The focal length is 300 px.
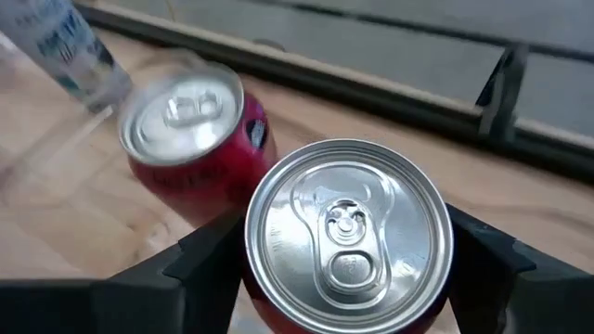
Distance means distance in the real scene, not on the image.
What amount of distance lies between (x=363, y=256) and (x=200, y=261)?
3.9 cm

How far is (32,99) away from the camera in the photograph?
13.56 inches

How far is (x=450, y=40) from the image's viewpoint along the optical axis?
1547mm

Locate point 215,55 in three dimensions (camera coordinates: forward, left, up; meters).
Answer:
(0.327, 0.093, 0.123)

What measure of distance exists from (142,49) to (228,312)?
1.249 ft

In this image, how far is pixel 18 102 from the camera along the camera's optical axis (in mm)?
346

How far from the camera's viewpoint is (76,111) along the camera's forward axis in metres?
0.325

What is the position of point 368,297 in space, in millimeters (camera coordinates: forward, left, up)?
(72, -16, -31)

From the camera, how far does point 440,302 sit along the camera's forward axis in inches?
2.94

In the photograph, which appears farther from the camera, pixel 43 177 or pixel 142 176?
pixel 43 177

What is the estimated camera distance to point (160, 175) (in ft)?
0.379

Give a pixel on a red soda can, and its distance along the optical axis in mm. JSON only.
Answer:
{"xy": [348, 231], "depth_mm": 79}

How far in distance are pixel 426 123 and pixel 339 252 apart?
0.212 meters

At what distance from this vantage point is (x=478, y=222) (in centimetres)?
8.6

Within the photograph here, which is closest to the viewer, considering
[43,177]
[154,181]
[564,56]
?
[154,181]

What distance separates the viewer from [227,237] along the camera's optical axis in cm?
8.3

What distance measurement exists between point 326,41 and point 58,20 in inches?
58.51

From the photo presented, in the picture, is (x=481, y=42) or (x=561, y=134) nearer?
(x=561, y=134)
